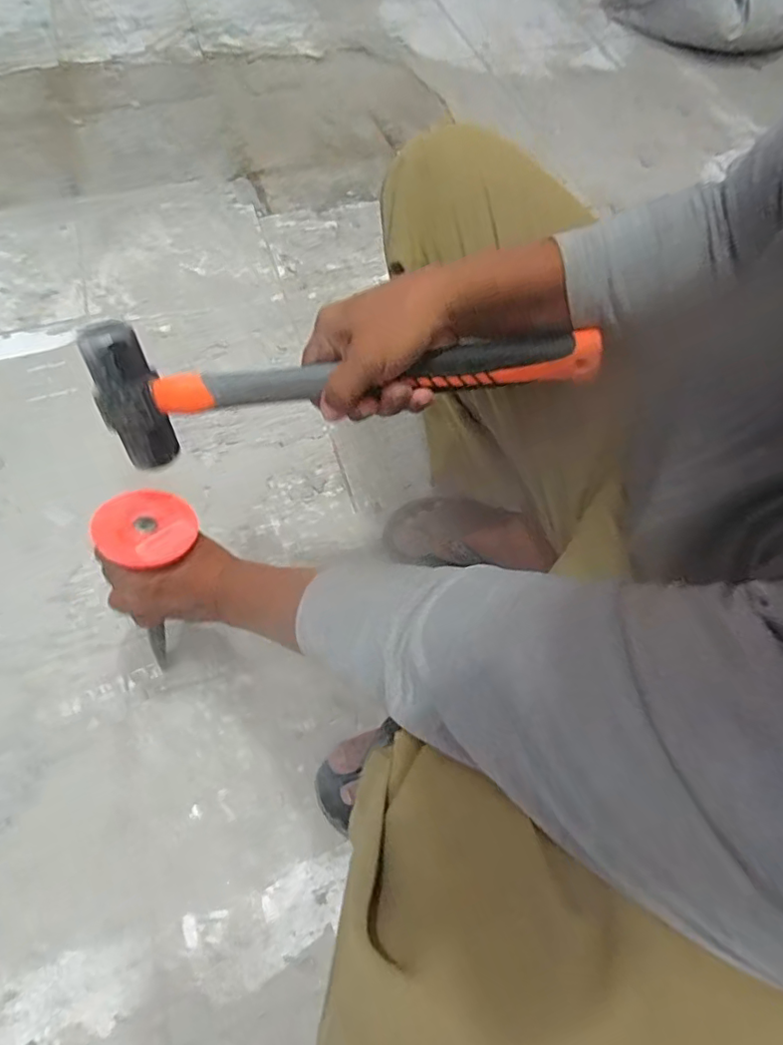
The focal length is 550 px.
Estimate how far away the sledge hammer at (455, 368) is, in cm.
40.0
